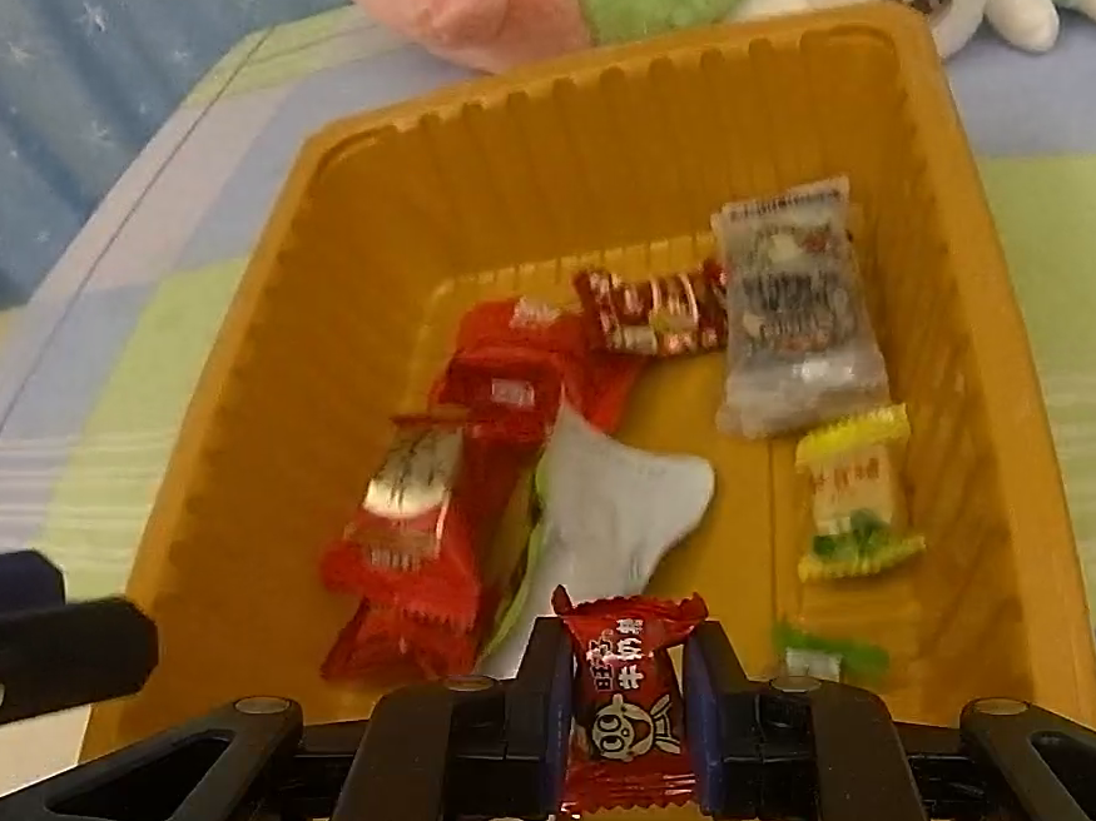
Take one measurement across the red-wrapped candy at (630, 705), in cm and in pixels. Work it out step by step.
Real size ≈ 3.0 cm
Opposite edges: (630, 597), (630, 806)
Size in the image = 806 - 597 = 209 px
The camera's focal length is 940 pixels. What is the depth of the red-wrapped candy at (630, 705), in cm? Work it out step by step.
Depth = focal length * real size / size in the image = 940 * 3.0 / 209 = 13.5 cm
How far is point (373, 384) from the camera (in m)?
0.302
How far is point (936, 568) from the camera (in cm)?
20.3
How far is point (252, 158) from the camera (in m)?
0.476
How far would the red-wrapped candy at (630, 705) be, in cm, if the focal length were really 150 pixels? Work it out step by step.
Depth = focal length * real size / size in the image = 150 * 3.0 / 209 = 2.2 cm
